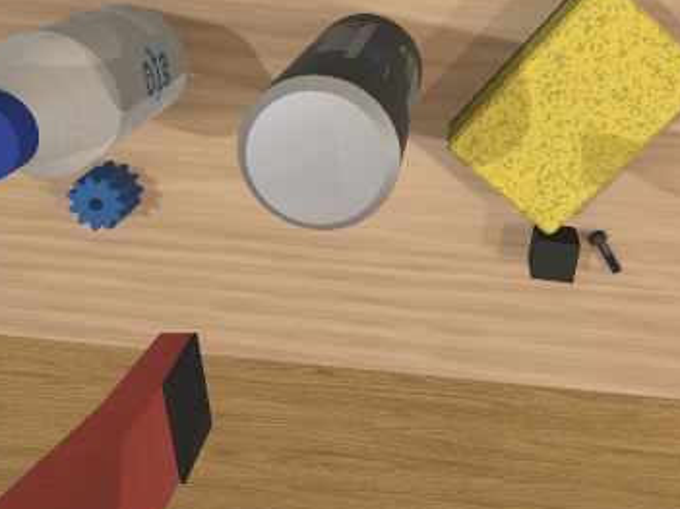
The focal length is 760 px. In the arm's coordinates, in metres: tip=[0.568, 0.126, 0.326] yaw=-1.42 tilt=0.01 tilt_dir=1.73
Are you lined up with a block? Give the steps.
Block: at (555, 254)
Spot straight below the gripper: (468, 79)
Error right in the image ≈ 0.041 m
Error up in the image ≈ -0.084 m
Image right, in the arm's axes = (cos(yaw), sin(yaw)) = (cos(-1.42), sin(-1.42)) = (0.150, -0.989)
Image up, in the arm's axes = (-sin(yaw), cos(yaw)) = (0.989, 0.150)
Move = error right * image right + error up * image up = 0.041 * (0.150, -0.989) + (-0.084) * (0.989, 0.150) = (-0.077, -0.053) m
Target = tip + move = (0.568, 0.126) + (-0.077, -0.053) = (0.491, 0.073) m
Length of the move = sqrt((-0.077)^2 + (-0.053)^2) = 0.093 m
Lined up (within 0.02 m)? 0.093 >= 0.02, so no
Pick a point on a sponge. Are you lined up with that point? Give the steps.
Sponge: at (574, 103)
Spot straight below the gripper: (468, 79)
Error right in the image ≈ 0.047 m
Error up in the image ≈ -0.005 m
Image right, in the arm's axes = (cos(yaw), sin(yaw)) = (cos(-1.42), sin(-1.42)) = (0.150, -0.989)
Image up, in the arm's axes = (-sin(yaw), cos(yaw)) = (0.989, 0.150)
Move = error right * image right + error up * image up = 0.047 * (0.150, -0.989) + (-0.005) * (0.989, 0.150) = (0.002, -0.047) m
Target = tip + move = (0.568, 0.126) + (0.002, -0.047) = (0.570, 0.079) m
Length of the move = sqrt(0.002^2 + (-0.047)^2) = 0.047 m
Lined up (within 0.02 m)? 0.047 >= 0.02, so no
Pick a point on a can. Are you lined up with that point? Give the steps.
Can: at (334, 126)
Spot straight below the gripper: (468, 79)
Error right in the image ≈ -0.042 m
Error up in the image ≈ 0.017 m, after correcting for the viewing angle (in raw pixels, the point is below the landing spot)
Image right, in the arm's axes = (cos(yaw), sin(yaw)) = (cos(-1.42), sin(-1.42)) = (0.150, -0.989)
Image up, in the arm's axes = (-sin(yaw), cos(yaw)) = (0.989, 0.150)
Move = error right * image right + error up * image up = -0.042 * (0.150, -0.989) + 0.017 * (0.989, 0.150) = (0.011, 0.044) m
Target = tip + move = (0.568, 0.126) + (0.011, 0.044) = (0.579, 0.170) m
Length of the move = sqrt(0.011^2 + 0.044^2) = 0.045 m
Lined up (within 0.02 m)? 0.045 >= 0.02, so no
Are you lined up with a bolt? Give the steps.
Bolt: at (605, 250)
Spot straight below the gripper: (468, 79)
Error right in the image ≈ 0.068 m
Error up in the image ≈ -0.090 m
Image right, in the arm's axes = (cos(yaw), sin(yaw)) = (cos(-1.42), sin(-1.42)) = (0.150, -0.989)
Image up, in the arm's axes = (-sin(yaw), cos(yaw)) = (0.989, 0.150)
Move = error right * image right + error up * image up = 0.068 * (0.150, -0.989) + (-0.090) * (0.989, 0.150) = (-0.079, -0.081) m
Target = tip + move = (0.568, 0.126) + (-0.079, -0.081) = (0.489, 0.045) m
Length of the move = sqrt((-0.079)^2 + (-0.081)^2) = 0.113 m
Lined up (within 0.02 m)? 0.113 >= 0.02, so no
